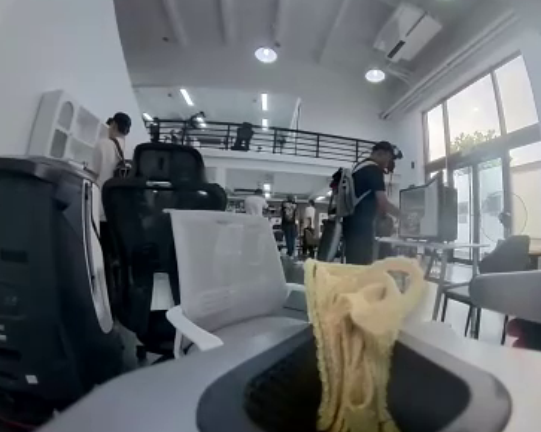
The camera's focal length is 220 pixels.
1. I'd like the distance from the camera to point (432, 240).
It's 119.4 centimeters away.
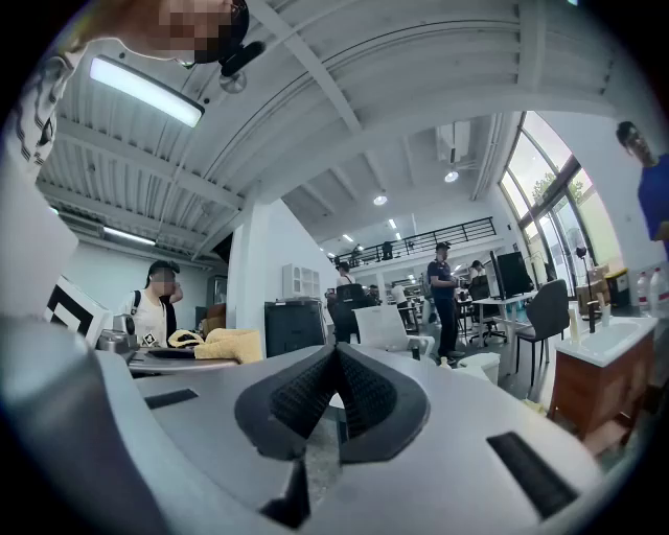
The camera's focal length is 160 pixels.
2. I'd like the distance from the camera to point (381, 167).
It's 513.6 centimeters away.
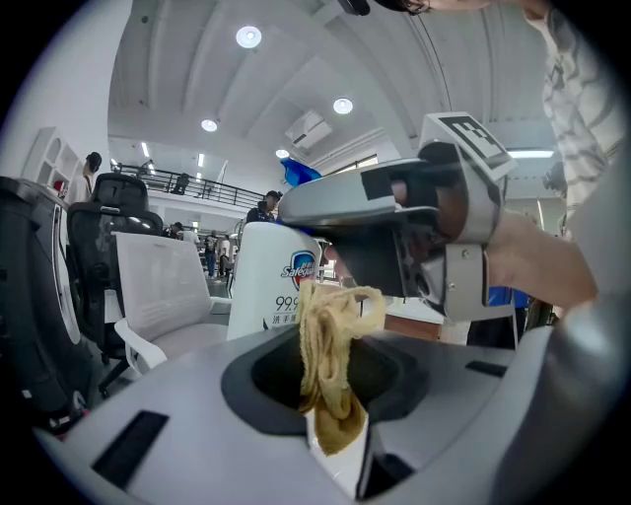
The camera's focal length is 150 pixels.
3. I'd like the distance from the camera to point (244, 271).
It's 10.7 centimeters away.
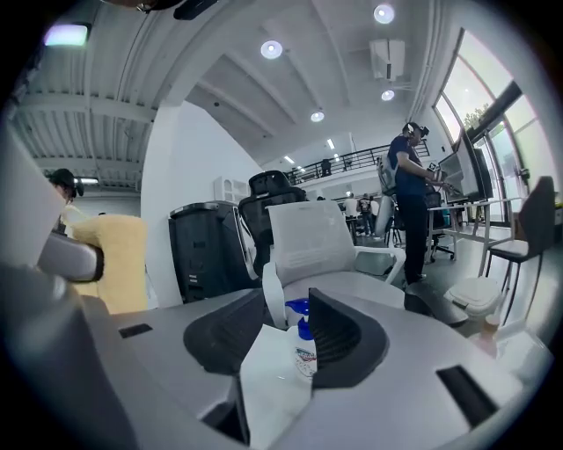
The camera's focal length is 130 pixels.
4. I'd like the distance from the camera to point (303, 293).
It's 56.5 centimeters away.
